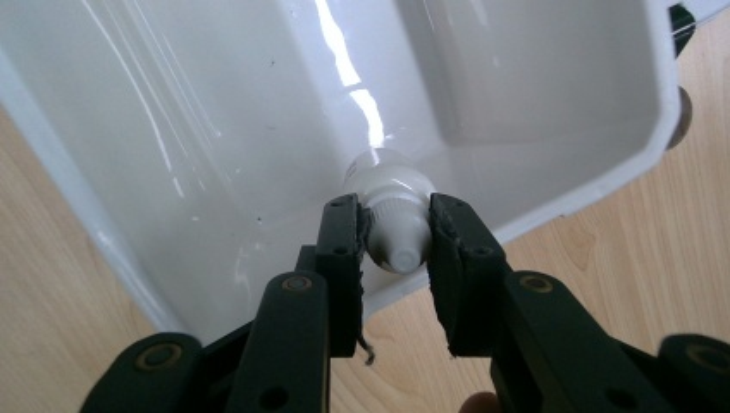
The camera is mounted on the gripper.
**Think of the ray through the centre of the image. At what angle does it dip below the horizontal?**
74°

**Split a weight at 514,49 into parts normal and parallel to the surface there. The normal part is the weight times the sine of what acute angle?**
4°

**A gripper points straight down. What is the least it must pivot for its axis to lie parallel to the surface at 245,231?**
86°

